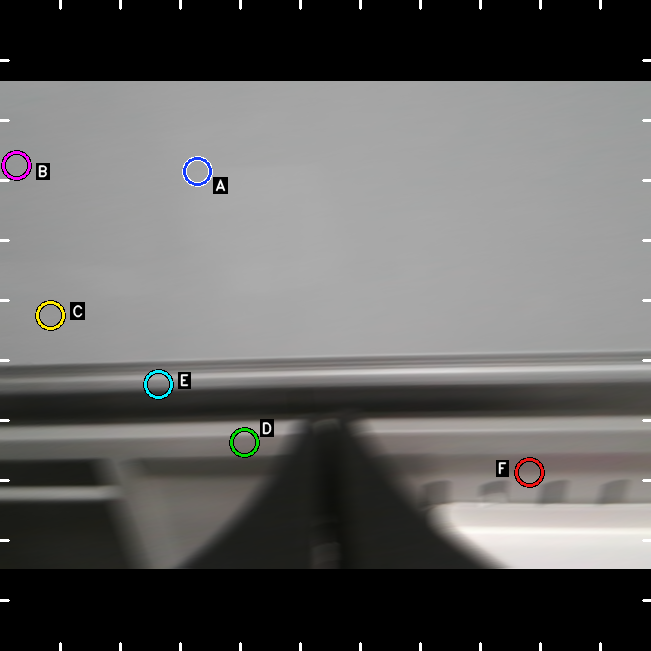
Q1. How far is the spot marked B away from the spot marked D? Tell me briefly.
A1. Just about 20.8 centimeters.

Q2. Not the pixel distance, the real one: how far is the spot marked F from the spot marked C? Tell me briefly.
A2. About 33.2 centimeters apart.

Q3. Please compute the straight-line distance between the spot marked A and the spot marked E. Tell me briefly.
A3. Roughly 13.7 centimeters in a straight line.

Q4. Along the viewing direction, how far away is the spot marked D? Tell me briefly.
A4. That's 33.6 centimeters.

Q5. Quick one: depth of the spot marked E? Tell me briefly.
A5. That's 31.6 centimeters.

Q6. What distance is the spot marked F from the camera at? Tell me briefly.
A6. Estimated at 35.4 centimeters.

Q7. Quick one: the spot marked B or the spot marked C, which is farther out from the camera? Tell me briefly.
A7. The spot marked C is farther.

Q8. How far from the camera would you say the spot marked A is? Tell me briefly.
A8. I'd say 25.7 centimeters.

